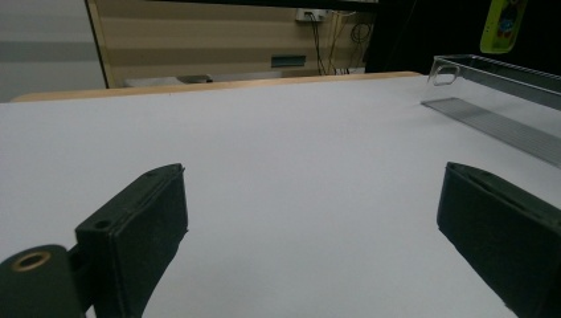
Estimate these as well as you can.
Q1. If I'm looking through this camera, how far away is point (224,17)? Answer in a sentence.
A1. Point (224,17) appears at a camera distance of 1346 mm.

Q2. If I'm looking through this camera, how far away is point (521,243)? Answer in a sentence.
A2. Point (521,243) appears at a camera distance of 67 mm.

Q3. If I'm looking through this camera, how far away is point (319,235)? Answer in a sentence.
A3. Point (319,235) appears at a camera distance of 200 mm.

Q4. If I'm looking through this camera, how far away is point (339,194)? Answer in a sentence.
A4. Point (339,194) appears at a camera distance of 241 mm.

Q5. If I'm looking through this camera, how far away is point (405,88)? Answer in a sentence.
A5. Point (405,88) appears at a camera distance of 527 mm.

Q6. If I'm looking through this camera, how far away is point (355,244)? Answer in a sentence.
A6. Point (355,244) appears at a camera distance of 195 mm.

